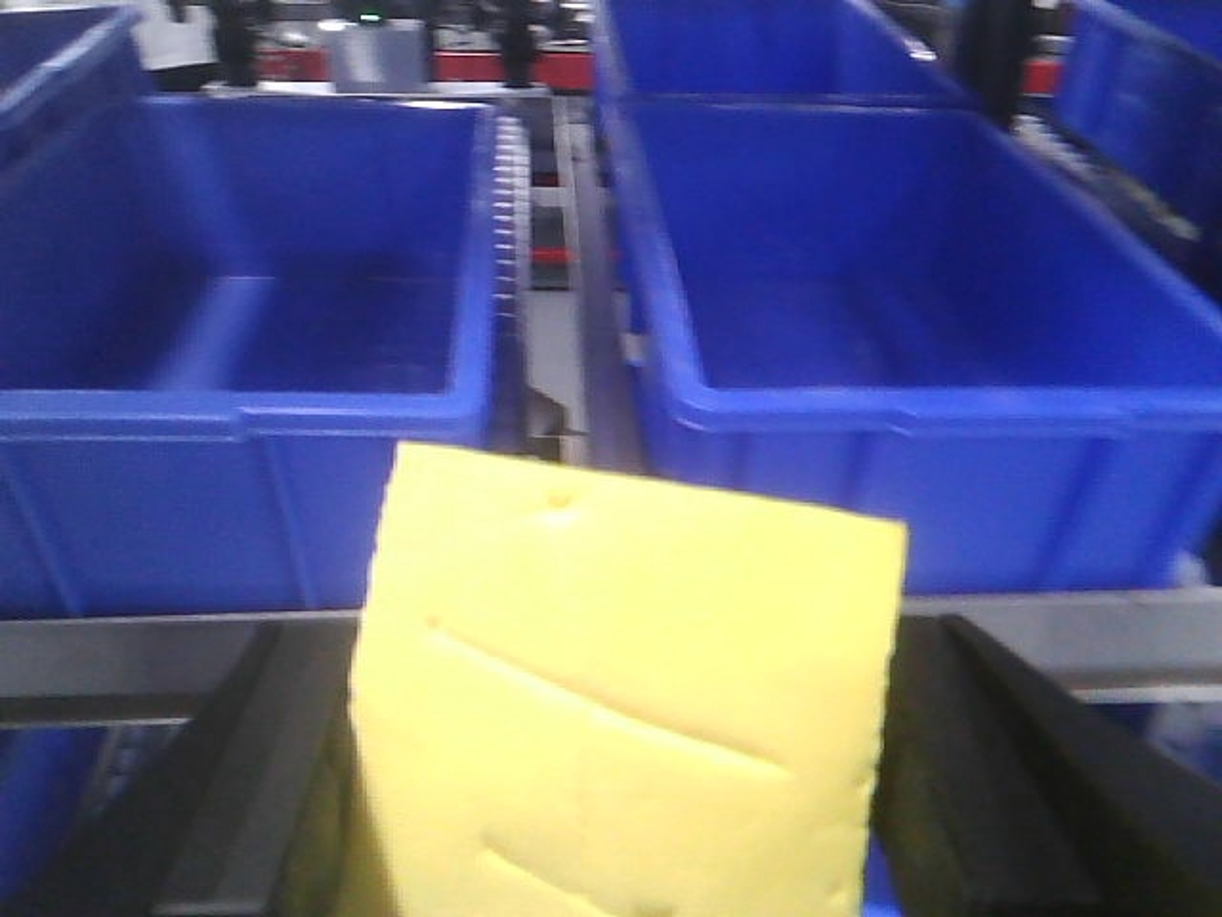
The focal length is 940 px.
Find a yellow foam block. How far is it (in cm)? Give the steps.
Location: (623, 686)
Opposite edges: (354, 675), (879, 741)
Span in the image = sqrt((879 - 354)**2 + (741 - 675)**2) = 529 px
True span ~ 5.2 cm
Depth = focal length * true span / span in the image = 940 * 5.2 / 529 = 9.2 cm
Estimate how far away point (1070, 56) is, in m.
1.066
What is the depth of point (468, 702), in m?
0.091
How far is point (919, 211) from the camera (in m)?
0.873
